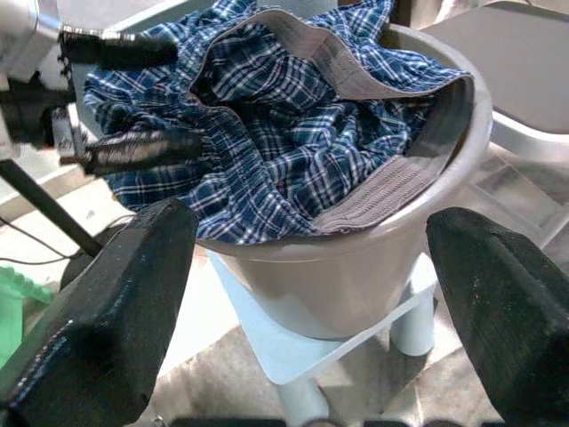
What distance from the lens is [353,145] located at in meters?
0.248

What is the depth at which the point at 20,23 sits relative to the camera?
0.170 meters

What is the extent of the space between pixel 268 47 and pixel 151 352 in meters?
0.242

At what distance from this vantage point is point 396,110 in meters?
0.269

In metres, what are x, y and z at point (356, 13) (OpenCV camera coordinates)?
(0.074, -0.202, 0.368)

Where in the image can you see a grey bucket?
(372, 267)

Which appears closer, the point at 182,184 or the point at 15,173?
the point at 182,184

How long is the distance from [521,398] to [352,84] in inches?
9.18

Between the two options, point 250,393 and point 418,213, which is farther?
point 250,393

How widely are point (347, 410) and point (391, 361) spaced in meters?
0.129

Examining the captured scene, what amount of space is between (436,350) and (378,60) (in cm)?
63.5

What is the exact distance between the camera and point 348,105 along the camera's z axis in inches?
10.87

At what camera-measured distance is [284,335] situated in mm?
500

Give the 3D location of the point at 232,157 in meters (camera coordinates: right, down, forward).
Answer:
(-0.036, -0.036, 0.250)

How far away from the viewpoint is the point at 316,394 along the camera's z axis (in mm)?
607

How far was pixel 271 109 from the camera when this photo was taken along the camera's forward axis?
11.11 inches

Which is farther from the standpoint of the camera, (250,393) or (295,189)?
(250,393)

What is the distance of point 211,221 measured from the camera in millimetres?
222
